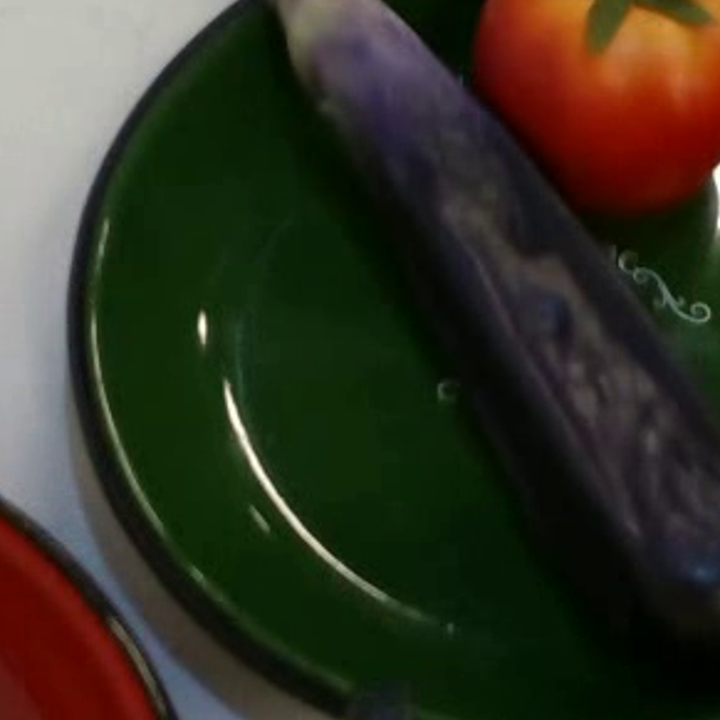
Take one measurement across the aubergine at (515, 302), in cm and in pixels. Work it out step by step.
Physical span ≈ 4.4 cm
Edges: (440, 343), (610, 252)
Apparent span = √((610 − 440)² + (343 − 252)²) = 193 px
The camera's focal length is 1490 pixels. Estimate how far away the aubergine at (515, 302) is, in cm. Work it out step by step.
Distance = focal length × physical span ÷ apparent span = 1490 × 4.4 ÷ 193 = 34.0 cm
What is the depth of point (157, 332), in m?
0.35
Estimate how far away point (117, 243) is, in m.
0.34
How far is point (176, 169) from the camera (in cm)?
35.6
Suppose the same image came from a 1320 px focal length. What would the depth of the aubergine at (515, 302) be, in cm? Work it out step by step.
Distance = focal length × physical span ÷ apparent span = 1320 × 4.4 ÷ 193 = 30.1 cm
